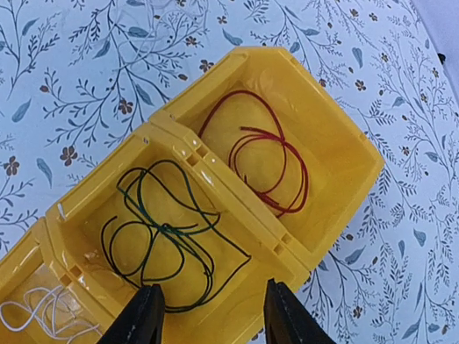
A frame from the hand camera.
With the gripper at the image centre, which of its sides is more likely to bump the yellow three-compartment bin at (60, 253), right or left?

left

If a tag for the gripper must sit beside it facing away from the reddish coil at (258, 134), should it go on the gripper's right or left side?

left

